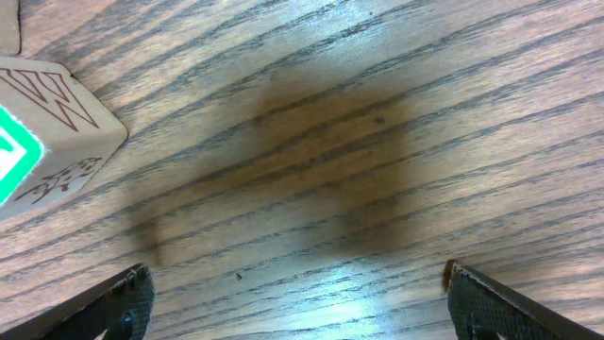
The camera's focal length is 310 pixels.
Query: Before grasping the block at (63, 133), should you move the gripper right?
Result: no
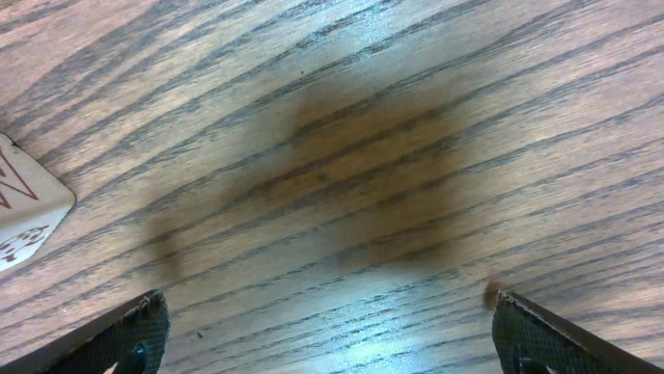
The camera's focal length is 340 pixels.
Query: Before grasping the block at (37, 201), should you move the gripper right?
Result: no
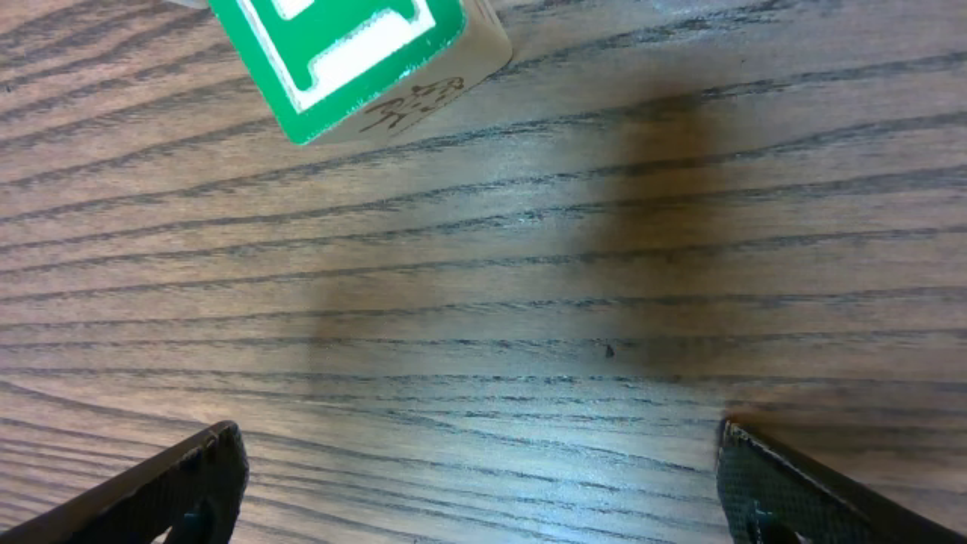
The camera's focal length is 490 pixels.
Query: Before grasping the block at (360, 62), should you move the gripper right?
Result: no
